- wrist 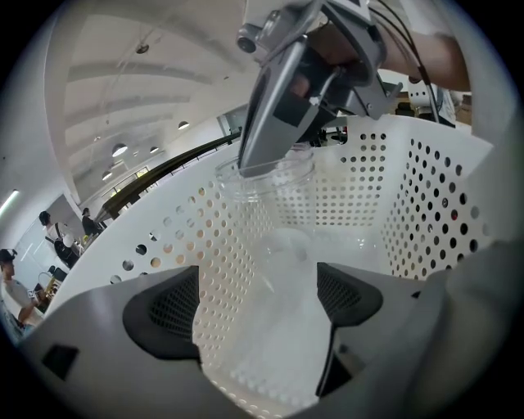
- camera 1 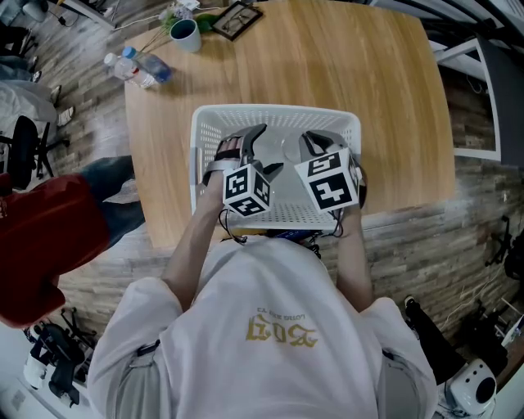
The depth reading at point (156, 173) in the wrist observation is 0.64 meters.
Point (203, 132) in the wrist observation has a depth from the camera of 5.00 meters.
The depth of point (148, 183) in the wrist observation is 0.60 meters.
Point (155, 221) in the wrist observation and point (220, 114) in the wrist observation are 6.16 meters apart.
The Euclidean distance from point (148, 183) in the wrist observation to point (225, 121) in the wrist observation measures 5.78 meters.
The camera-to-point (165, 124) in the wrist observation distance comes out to 4.38 meters.
